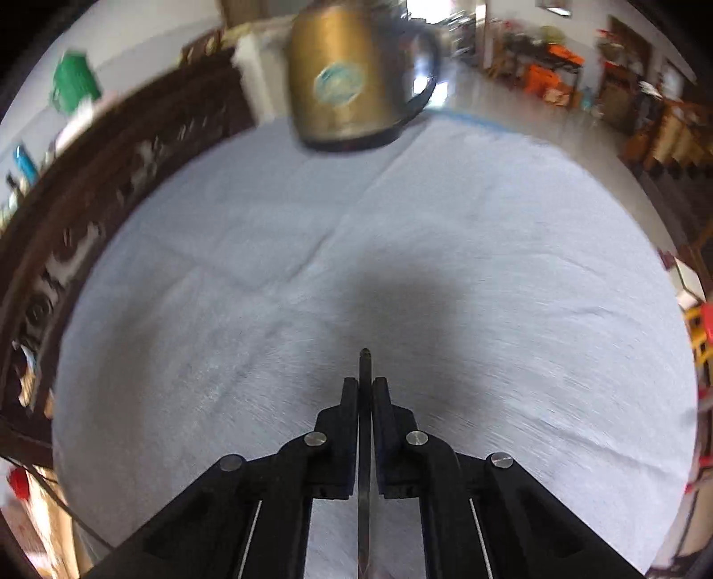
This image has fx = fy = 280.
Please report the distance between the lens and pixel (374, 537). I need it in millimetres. 126 mm.
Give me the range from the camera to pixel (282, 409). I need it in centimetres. 17.1 cm.
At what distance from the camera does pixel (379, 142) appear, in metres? 0.307 m.
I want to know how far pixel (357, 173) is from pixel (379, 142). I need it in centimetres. 7.8 cm.
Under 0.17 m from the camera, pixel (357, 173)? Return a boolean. False
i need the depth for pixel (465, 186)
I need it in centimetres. 25.2 cm.
